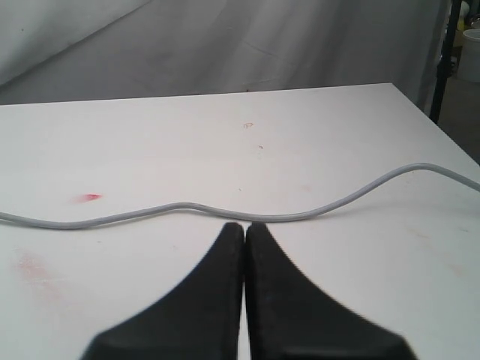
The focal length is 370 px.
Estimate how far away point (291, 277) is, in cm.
8.2
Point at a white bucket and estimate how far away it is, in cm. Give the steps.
Pixel: (469, 69)
Edges: (468, 30), (468, 80)
Apparent span = 80 - 30 = 50 px
True span ≈ 35.6 cm
Distance = focal length * true span / apparent span = 370 * 35.6 / 50 = 263.4 cm
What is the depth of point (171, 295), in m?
0.07
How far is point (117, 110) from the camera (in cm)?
63.6
